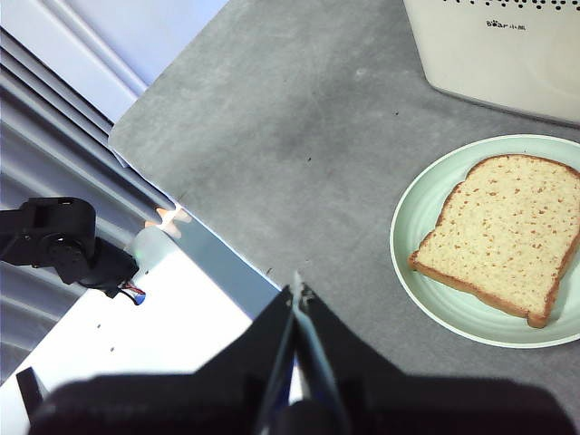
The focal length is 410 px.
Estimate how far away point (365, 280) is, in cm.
40.8
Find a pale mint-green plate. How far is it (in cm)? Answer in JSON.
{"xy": [456, 310], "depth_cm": 34.6}
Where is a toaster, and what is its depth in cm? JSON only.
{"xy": [506, 54], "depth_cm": 35.1}
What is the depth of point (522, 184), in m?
0.361
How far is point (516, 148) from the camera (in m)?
0.384
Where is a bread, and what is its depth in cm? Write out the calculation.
Pixel: (502, 242)
Edges: (475, 295), (541, 158)
Span in the image = sqrt((541 - 475)^2 + (295 - 158)^2) = 152 px
True span: about 13.8 cm
Depth = focal length * true span / span in the image = 410 * 13.8 / 152 = 37.2 cm
